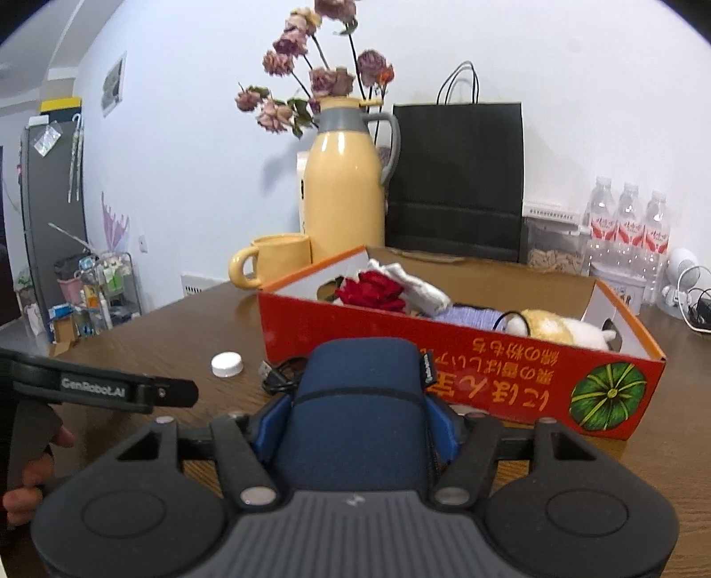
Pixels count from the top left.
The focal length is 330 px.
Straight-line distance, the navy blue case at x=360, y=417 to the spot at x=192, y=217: one hundred twenty-seven centimetres.
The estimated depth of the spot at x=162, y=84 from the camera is ninety-eight centimetres.
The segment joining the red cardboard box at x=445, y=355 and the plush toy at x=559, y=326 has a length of eleven centimetres.
